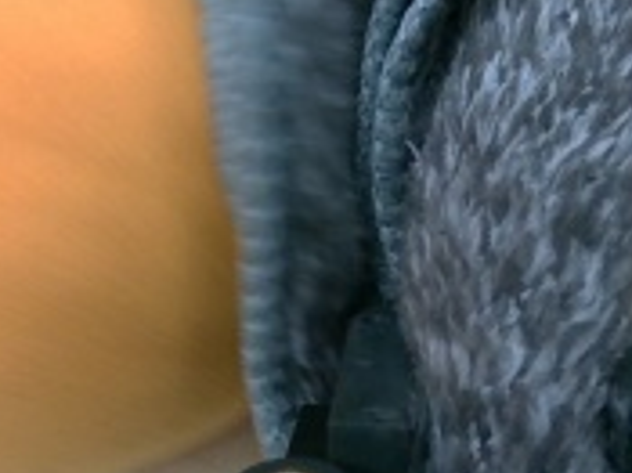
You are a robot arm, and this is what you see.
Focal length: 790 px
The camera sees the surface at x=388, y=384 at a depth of 79 millimetres.
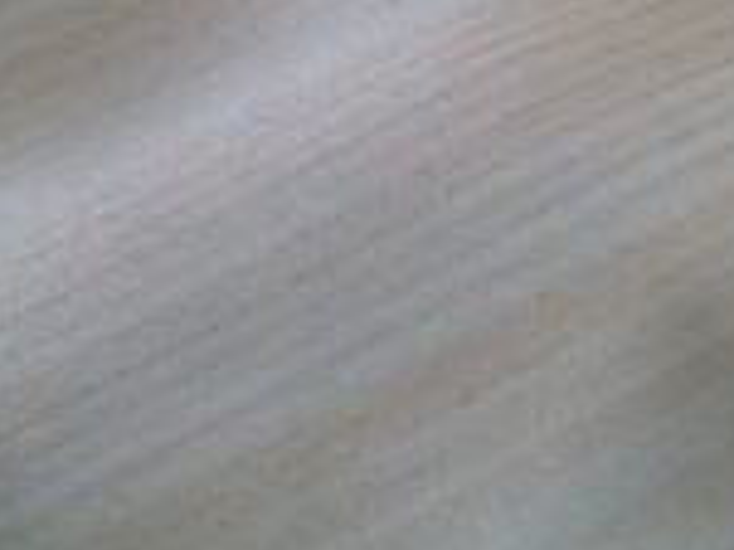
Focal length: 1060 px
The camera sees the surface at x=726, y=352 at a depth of 108 millimetres.
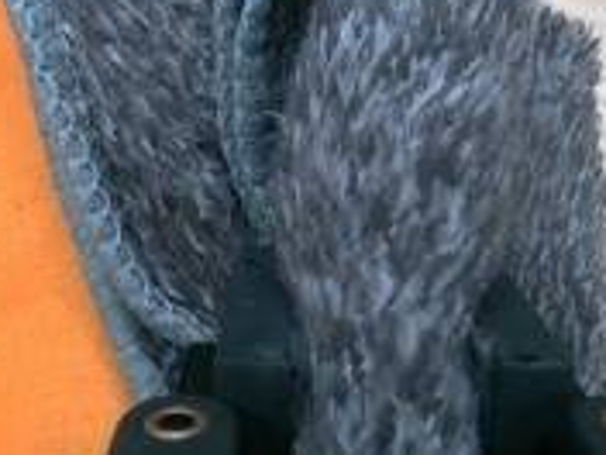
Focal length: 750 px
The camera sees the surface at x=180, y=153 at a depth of 105 millimetres.
